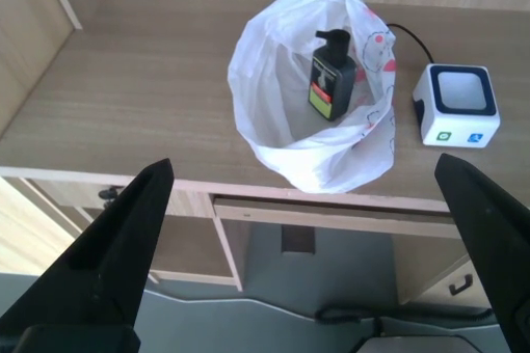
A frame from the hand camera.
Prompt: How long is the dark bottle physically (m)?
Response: about 0.132 m

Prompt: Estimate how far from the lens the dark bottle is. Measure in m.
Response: about 0.459 m

